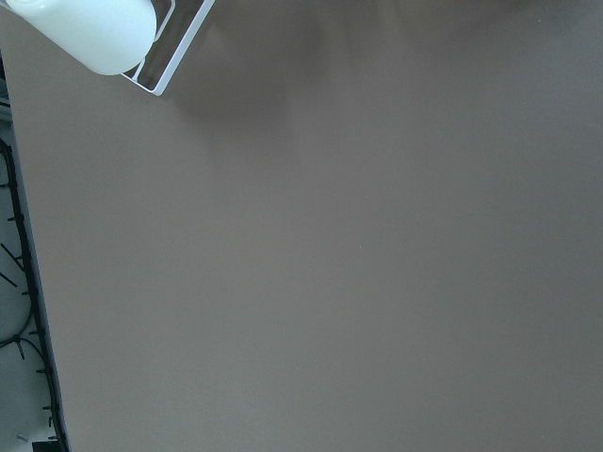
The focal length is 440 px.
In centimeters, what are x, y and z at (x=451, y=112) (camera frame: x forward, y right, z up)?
(38.3, 13.1, 10.2)

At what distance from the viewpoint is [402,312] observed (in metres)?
0.40

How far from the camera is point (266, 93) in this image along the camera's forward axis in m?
0.41

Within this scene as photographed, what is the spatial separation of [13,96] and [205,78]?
21.4 centimetres

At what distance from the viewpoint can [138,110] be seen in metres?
0.43

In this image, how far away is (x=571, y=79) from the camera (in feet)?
1.20

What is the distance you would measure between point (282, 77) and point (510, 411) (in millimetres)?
366

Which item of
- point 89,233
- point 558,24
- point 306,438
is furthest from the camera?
point 89,233

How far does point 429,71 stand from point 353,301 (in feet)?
0.71

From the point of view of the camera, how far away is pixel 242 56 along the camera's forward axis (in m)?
0.41

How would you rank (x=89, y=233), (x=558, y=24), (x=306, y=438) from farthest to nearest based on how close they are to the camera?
(x=89, y=233) > (x=306, y=438) > (x=558, y=24)

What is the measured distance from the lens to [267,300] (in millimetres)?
422

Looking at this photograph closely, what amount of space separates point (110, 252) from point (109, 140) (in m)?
0.11

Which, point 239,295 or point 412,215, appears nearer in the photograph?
point 412,215

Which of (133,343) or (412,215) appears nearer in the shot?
(412,215)

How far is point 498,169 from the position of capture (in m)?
0.38

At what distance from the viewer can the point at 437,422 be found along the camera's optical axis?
15.75 inches

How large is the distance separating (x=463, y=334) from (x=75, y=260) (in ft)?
1.27

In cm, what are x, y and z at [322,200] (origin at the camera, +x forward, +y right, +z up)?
(40.7, 1.9, 2.6)

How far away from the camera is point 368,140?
1.302ft

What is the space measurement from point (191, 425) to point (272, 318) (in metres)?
0.14

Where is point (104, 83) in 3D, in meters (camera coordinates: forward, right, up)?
(0.438, -0.198, 0.146)

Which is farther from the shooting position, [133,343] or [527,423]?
[133,343]
